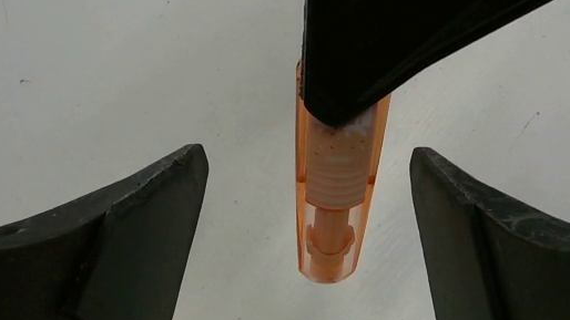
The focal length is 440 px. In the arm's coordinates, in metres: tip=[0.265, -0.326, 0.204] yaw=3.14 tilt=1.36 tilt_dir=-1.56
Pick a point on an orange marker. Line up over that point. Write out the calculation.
Orange marker: pixel (336, 158)
Going straight down, the gripper lands at: (306, 156)
Error right in the image: about 0.011 m
Error up in the image: about -0.010 m
Image right, in the arm's axes = (cos(yaw), sin(yaw)) = (cos(3.14), sin(3.14)) = (-1.000, 0.002)
Image up, in the arm's axes = (-sin(yaw), cos(yaw)) = (-0.002, -1.000)
Move = error right * image right + error up * image up = 0.011 * (-1.000, 0.002) + (-0.010) * (-0.002, -1.000) = (-0.011, 0.010) m
Goal = tip + move = (0.265, -0.326) + (-0.011, 0.010) = (0.254, -0.316) m
Length of the move = sqrt((-0.011)^2 + 0.010^2) = 0.015 m
Already lined up (within 0.02 m)? 0.015 < 0.02, so yes
